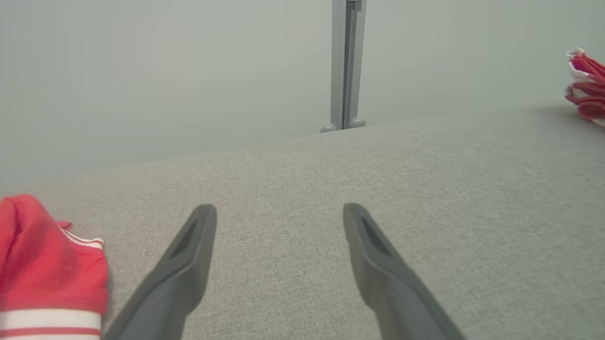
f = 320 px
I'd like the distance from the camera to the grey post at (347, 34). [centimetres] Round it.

67 centimeters.

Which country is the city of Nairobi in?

Kenya

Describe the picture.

Two dark gripper fingers reach over a plain grey surface, with red and white fabric at the left and right edges and a grey metal post against a pale wall behind.

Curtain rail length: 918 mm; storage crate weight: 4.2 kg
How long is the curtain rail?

918 mm

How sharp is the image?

Slightly soft and hazy

